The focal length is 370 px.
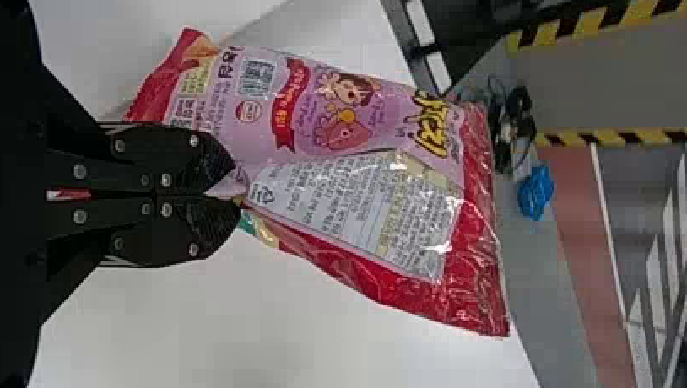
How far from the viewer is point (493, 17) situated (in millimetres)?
1856

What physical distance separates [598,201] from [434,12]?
8.511 feet

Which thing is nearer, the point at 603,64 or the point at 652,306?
the point at 603,64

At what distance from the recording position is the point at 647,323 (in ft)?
15.596

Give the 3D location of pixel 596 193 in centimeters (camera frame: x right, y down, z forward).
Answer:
(220.1, -0.7, 310.7)

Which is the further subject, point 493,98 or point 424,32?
point 493,98

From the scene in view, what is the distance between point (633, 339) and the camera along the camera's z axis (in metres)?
4.357

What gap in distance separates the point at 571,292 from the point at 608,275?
1.056 metres

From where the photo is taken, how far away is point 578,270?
3.003m

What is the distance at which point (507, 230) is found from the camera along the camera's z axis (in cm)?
214.6

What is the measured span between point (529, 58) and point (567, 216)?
4.585 feet

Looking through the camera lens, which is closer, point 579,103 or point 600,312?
point 579,103

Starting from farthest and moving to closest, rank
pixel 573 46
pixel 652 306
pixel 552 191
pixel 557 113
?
pixel 652 306, pixel 552 191, pixel 557 113, pixel 573 46

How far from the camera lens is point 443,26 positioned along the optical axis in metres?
1.636

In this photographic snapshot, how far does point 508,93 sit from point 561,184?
39.02 inches

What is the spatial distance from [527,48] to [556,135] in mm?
552

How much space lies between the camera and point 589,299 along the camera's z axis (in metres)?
3.259

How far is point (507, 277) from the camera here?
2.193 meters

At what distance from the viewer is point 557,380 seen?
2848 mm

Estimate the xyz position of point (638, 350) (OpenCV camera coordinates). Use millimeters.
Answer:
(3757, 1990, 4534)

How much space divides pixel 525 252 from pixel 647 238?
3372 mm

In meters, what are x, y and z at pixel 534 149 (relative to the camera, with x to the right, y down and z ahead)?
(1.175, -0.276, 2.218)

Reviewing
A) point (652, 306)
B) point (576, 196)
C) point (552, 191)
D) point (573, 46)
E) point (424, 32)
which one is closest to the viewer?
point (424, 32)
